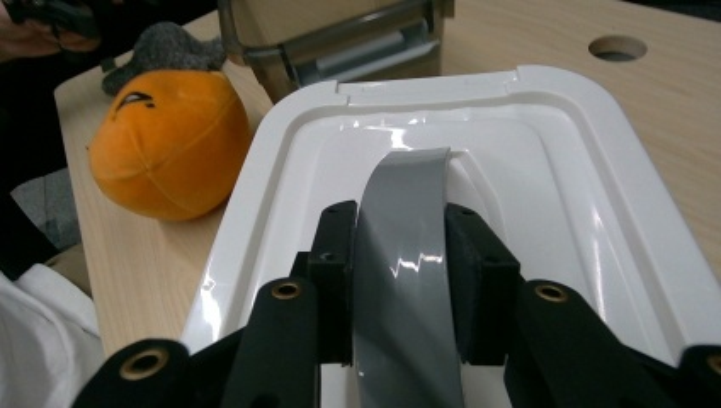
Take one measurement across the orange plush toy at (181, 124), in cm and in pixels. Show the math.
Real size: about 12.8 cm
Opposite edges: (137, 213), (208, 72)
Apparent size = sqrt((208 - 137)^2 + (213 - 72)^2) = 158 px
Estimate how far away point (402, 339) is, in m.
0.078
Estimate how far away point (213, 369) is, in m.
0.064
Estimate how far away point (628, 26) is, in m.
0.382
